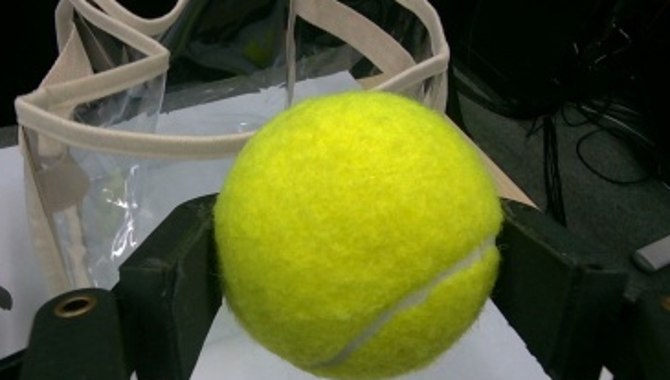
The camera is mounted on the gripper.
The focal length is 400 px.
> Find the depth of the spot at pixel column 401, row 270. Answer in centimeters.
7.1 cm
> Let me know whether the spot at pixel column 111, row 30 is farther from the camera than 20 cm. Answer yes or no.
yes
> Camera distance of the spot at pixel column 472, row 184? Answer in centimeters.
8.0 cm
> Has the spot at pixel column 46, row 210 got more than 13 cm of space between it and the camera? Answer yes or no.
yes
